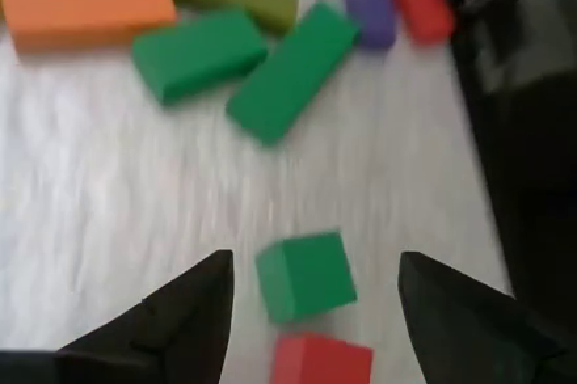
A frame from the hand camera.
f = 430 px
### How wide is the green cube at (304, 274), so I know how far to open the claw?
40 mm

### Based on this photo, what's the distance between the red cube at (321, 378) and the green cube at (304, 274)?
38 mm

